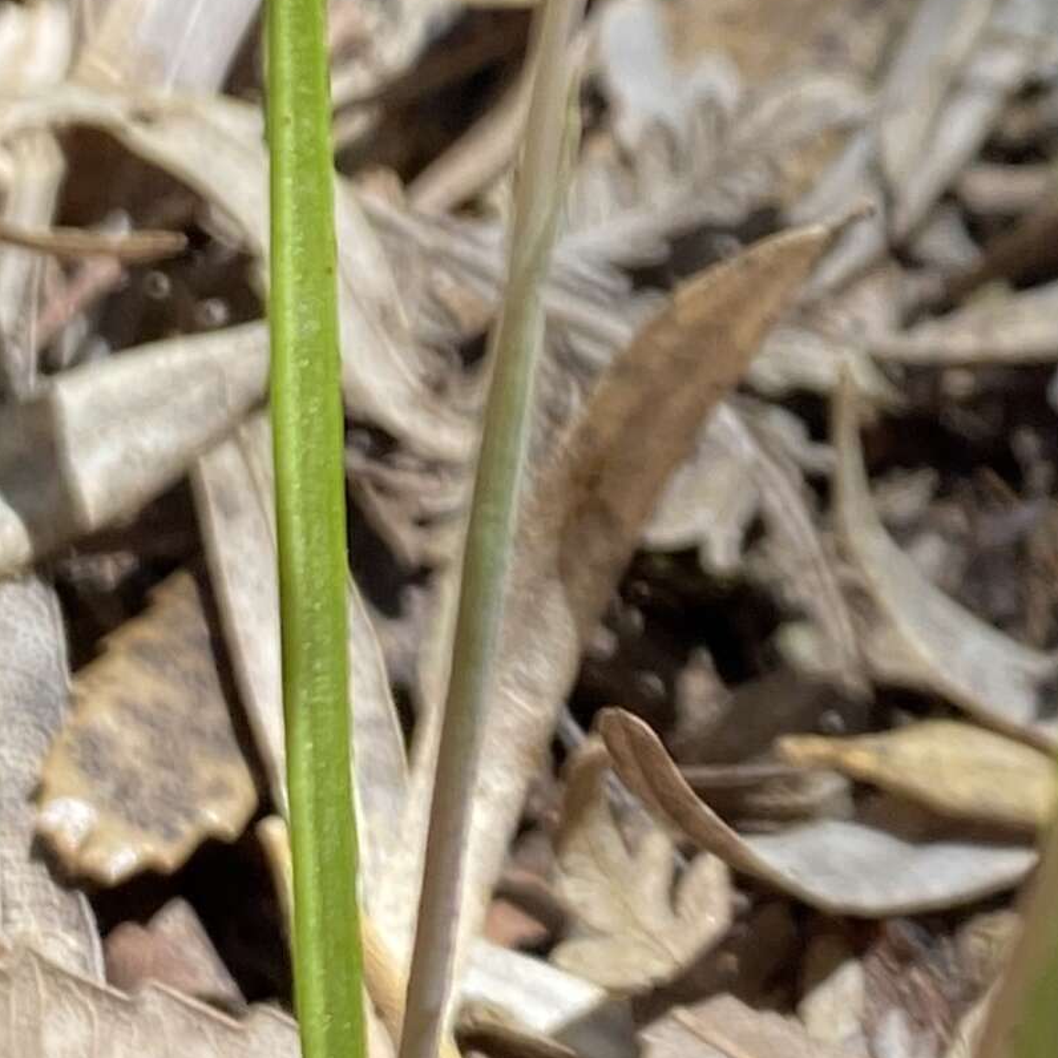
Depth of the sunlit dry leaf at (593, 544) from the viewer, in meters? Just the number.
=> 0.228
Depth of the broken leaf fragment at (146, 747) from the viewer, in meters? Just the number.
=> 0.223
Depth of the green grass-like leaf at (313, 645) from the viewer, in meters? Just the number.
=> 0.166
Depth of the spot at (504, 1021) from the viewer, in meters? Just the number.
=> 0.216
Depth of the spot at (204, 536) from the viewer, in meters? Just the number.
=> 0.233
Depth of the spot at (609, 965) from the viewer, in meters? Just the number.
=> 0.221
